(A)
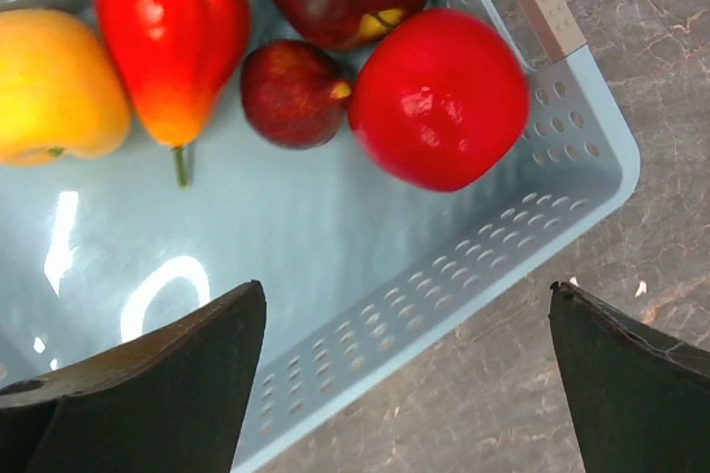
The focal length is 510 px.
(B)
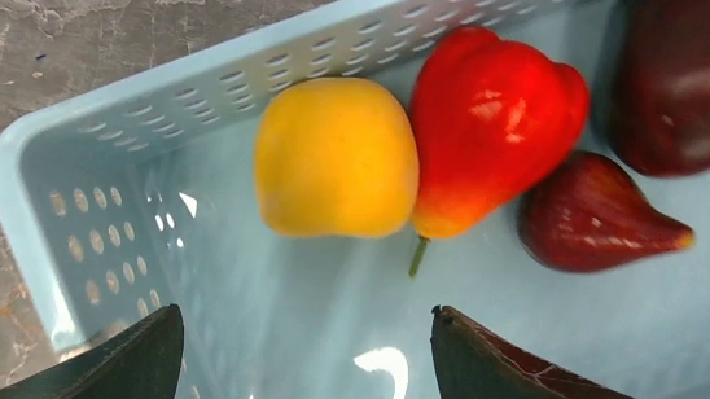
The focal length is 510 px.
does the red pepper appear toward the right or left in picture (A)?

left

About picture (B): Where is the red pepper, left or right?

right

